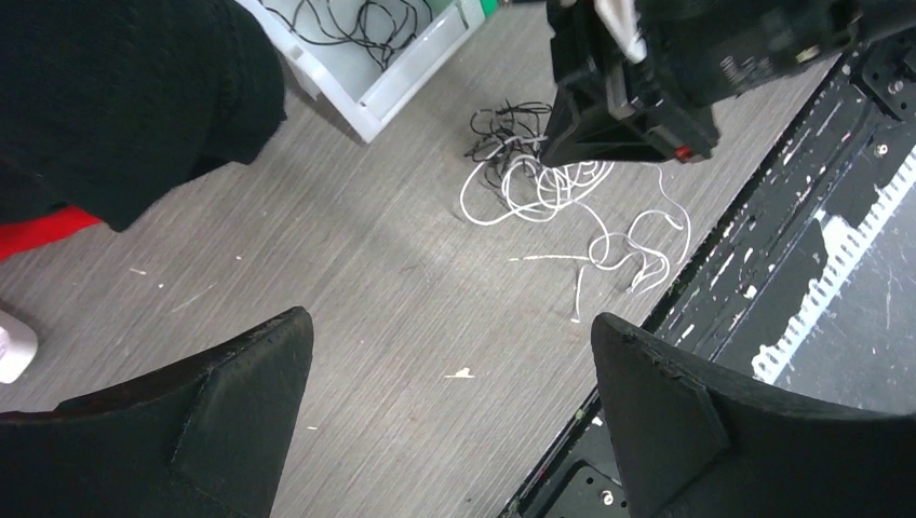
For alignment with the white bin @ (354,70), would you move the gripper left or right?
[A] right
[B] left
[B] left
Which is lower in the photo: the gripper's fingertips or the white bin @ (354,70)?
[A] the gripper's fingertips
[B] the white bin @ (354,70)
[A] the gripper's fingertips
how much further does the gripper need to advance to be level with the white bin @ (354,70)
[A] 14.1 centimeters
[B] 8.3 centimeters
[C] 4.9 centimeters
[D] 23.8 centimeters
[D] 23.8 centimeters
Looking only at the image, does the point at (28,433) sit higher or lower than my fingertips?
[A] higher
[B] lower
[B] lower
